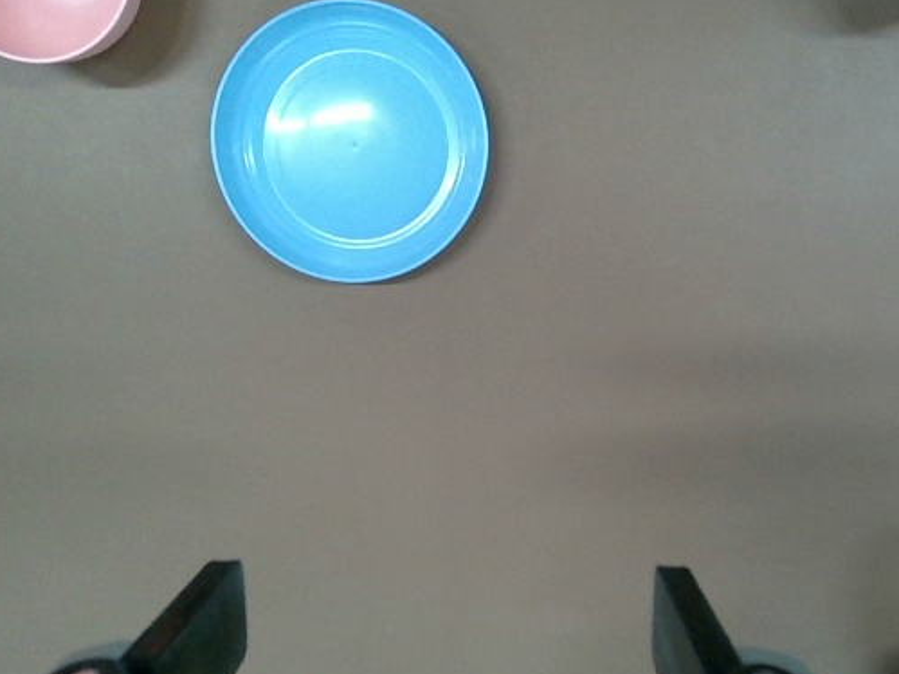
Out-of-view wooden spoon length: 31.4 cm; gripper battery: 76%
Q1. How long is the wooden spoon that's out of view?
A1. The wooden spoon is 31.4 cm long.

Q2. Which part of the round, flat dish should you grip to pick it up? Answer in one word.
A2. Rim

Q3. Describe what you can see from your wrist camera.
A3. A shiny blue plate lies near the top of the view, with part of a pink bowl in the top left corner. The rest of the plain surface is mostly empty, apart from some soft shadows. Two dark gripper fingers reach in from the bottom edge.

Q4. Up or down in my own frame, to aim at the blue plate at (350,139)? Answer in a sentence.
A4. In the wrist camera frame, the gripper points at the blue plate at (350,139) by going up.

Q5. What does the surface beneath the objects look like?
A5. It is a plain, smooth, greyish-brown surface.

Q6. Is the target, the blue plate at (350,139), left or right of where the fingers are? Answer in a sentence.
A6. With respect to the fingers, the blue plate at (350,139) is located on the left.

Q7. Does the TCP fall short of the blue plate at (350,139) after 62 centimetres along its heading?
A7. No

